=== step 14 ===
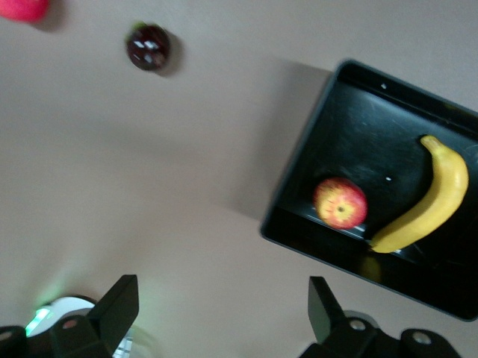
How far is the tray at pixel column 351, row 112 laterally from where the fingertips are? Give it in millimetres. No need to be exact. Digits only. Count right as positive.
+170
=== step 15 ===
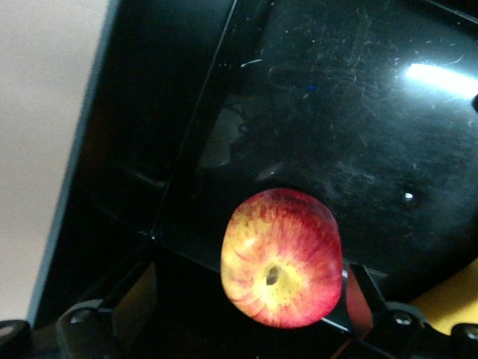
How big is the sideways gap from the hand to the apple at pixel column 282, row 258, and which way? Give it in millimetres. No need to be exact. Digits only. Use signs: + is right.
+15
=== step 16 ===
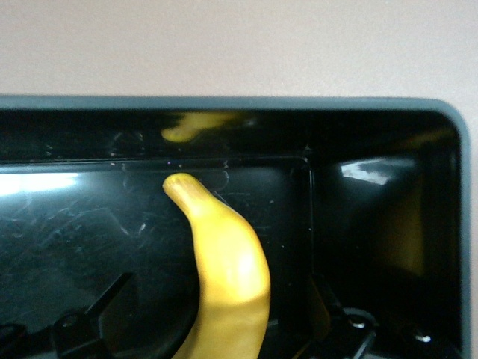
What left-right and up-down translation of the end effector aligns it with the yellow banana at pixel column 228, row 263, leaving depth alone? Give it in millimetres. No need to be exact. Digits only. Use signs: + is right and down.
[+4, -25]
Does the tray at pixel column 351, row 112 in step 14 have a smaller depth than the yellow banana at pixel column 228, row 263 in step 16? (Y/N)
N.
